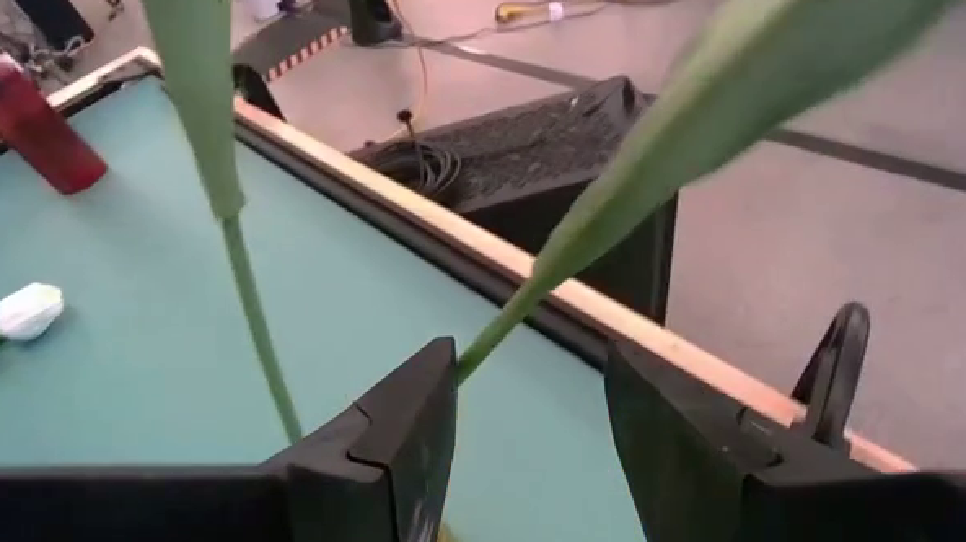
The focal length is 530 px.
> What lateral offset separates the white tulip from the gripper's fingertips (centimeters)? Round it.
Around 34 centimeters left.
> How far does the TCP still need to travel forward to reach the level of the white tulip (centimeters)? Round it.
The white tulip: 25 centimeters.
